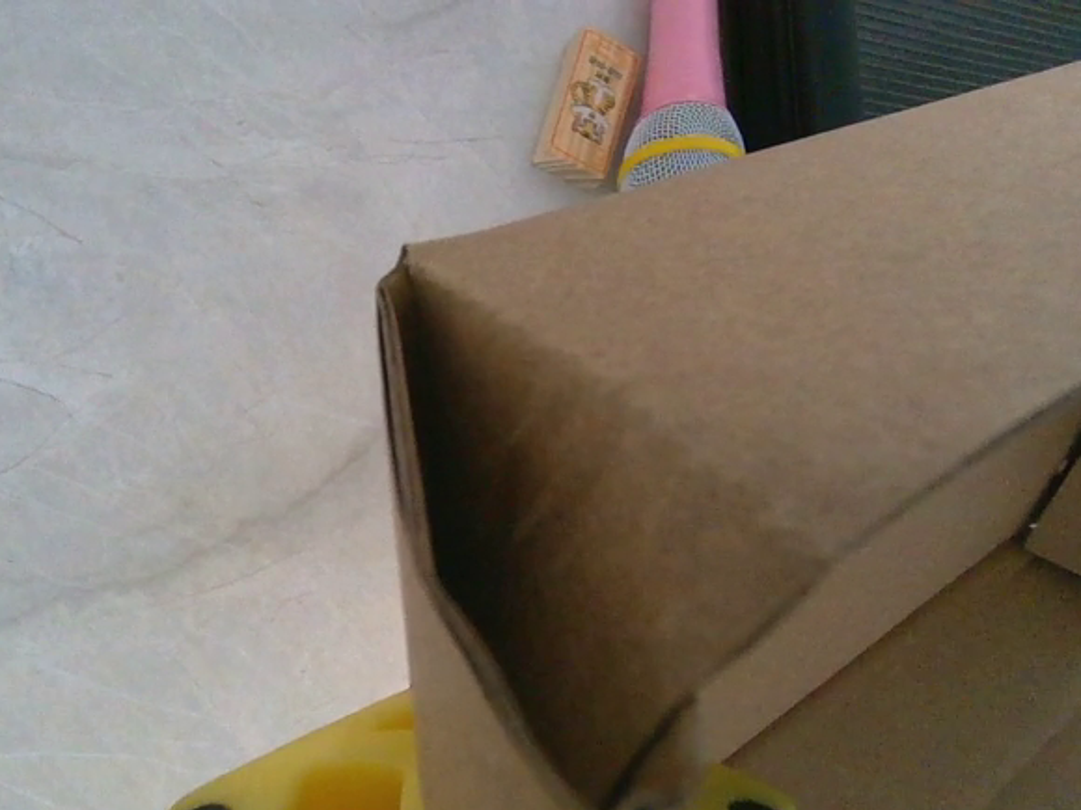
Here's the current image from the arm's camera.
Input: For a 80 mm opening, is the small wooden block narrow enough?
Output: yes
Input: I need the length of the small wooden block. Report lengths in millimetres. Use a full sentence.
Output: Physically, the small wooden block is about 63 mm in length.
